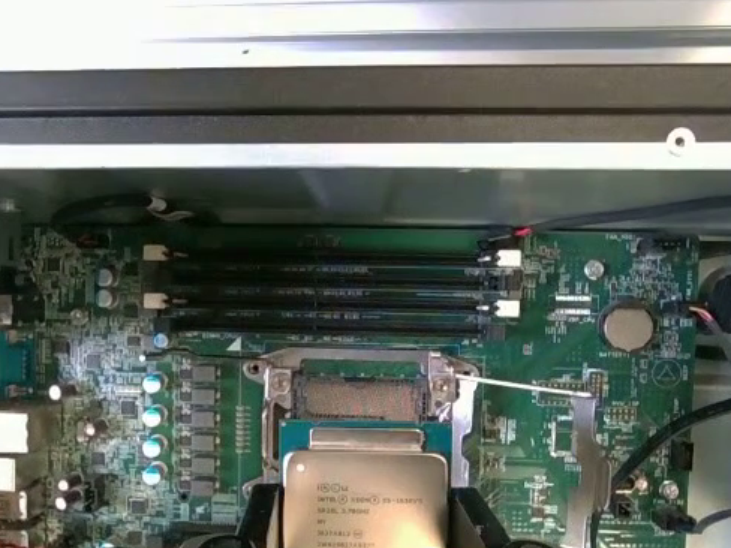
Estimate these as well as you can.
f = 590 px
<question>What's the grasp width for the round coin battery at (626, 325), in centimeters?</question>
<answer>Around 2.4 cm, I'd say.</answer>
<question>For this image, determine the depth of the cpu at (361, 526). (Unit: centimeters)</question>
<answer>Close to 14.2 cm.</answer>
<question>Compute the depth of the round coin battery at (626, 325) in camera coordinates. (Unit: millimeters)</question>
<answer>The camera is 250 mm from the round coin battery at (626, 325).</answer>
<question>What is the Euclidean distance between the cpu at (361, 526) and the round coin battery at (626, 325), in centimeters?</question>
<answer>17.0 cm or so.</answer>
